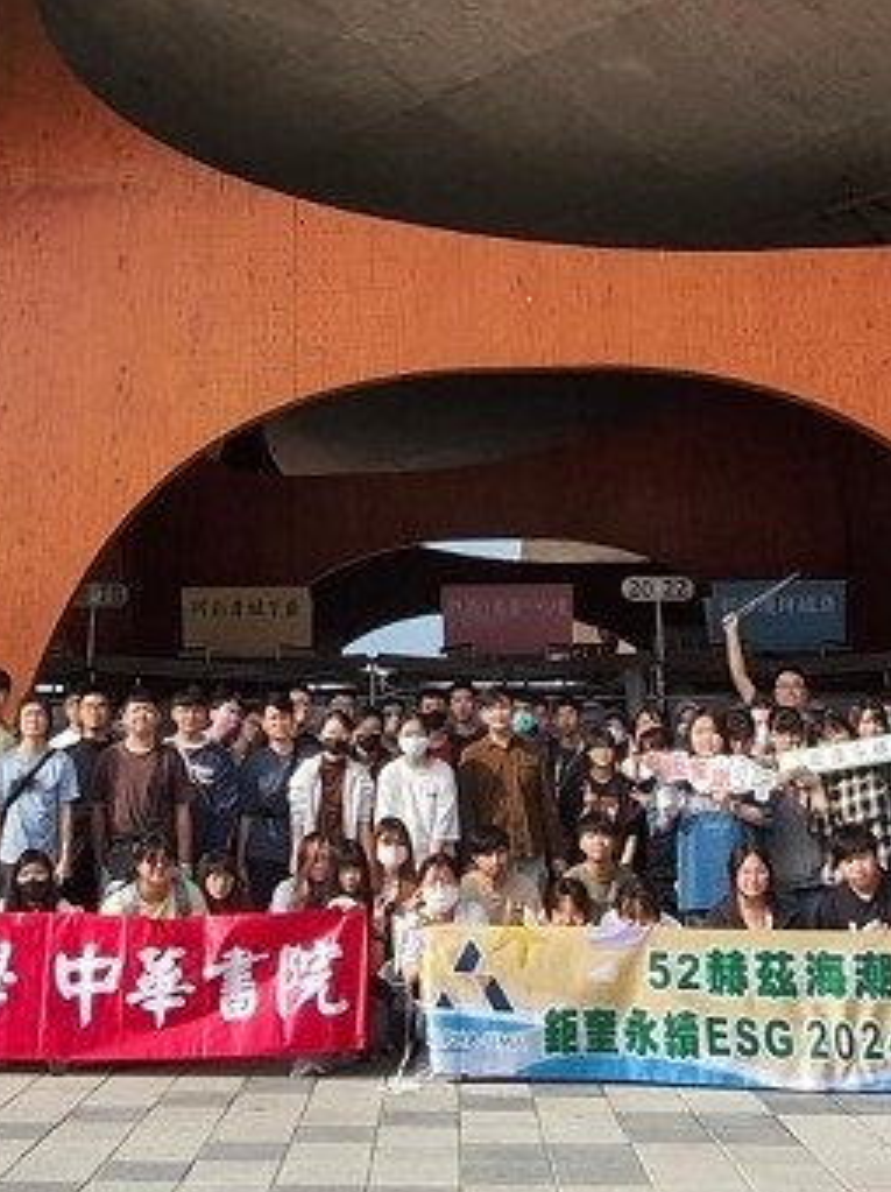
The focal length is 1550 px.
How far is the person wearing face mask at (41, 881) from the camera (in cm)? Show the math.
Edges: (1, 907), (82, 907)
Actual size ≈ 36.2 cm
Size in the image = 82 - 1 = 81 px
Depth = focal length · actual size / size in the image = 1550 · 36.2 / 81 = 692.7 cm
